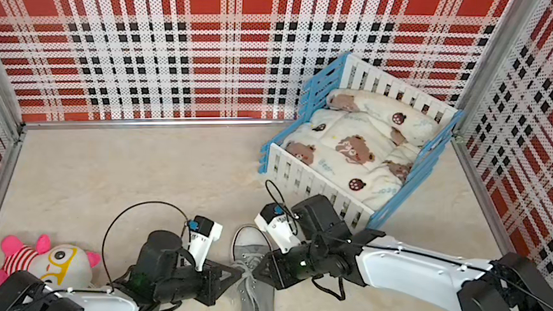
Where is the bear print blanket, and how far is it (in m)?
(372, 148), 1.037 m
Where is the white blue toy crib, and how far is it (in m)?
(359, 136), 1.051 m
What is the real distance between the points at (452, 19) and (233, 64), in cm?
50.6
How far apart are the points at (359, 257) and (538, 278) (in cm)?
21.3
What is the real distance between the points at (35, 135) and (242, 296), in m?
0.717
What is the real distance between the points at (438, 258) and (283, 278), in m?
0.288
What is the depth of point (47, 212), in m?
1.069
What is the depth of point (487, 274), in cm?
50.9
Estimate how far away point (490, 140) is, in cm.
114.6
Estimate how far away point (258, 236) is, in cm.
98.8
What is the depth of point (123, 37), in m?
1.096
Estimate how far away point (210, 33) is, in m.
1.091
